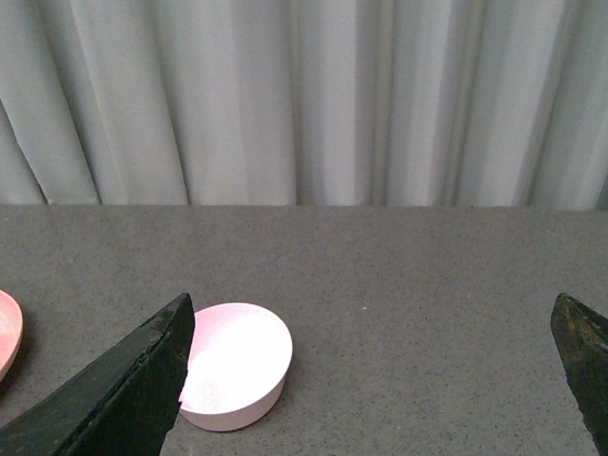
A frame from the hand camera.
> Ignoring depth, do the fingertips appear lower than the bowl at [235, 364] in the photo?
no
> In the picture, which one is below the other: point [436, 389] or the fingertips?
point [436, 389]
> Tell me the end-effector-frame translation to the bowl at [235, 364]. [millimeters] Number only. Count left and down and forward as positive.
[102, 285, 222]
